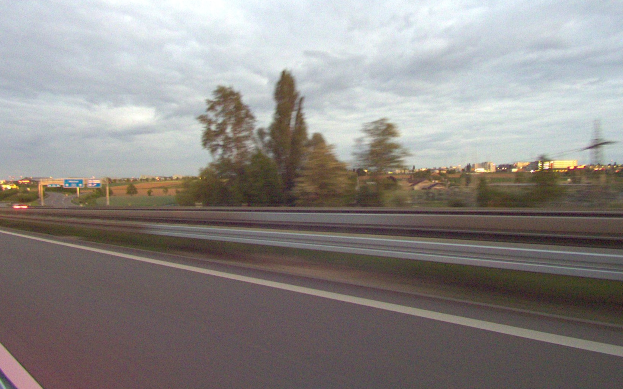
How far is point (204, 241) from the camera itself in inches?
418

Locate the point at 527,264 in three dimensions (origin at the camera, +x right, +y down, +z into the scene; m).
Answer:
(2.91, 0.92, 5.14)

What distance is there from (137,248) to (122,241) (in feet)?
7.35

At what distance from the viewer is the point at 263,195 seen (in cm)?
6902

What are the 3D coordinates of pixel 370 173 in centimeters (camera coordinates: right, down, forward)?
(1024, -356, 6507)

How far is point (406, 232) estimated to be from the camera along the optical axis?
9.58m

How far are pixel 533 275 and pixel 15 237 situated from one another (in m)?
20.6

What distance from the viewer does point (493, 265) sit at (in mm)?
5430

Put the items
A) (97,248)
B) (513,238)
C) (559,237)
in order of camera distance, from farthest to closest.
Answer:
1. (97,248)
2. (513,238)
3. (559,237)

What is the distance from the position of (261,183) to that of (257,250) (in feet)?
197

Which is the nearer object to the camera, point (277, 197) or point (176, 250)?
point (176, 250)

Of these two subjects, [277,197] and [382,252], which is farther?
[277,197]

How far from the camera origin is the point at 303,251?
9.34m

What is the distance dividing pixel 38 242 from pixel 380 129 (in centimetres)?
6048

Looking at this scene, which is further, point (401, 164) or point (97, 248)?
point (401, 164)

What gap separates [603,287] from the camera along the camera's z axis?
5864 mm

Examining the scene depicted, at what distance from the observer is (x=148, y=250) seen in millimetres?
11026

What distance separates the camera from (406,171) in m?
64.1

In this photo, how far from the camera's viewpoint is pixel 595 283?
5.96 meters

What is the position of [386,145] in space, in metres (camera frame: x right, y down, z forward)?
(12.49, -8.06, 62.84)

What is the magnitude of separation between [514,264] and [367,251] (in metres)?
2.28

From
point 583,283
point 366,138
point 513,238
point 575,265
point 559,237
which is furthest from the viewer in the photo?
point 366,138

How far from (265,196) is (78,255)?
59286 mm
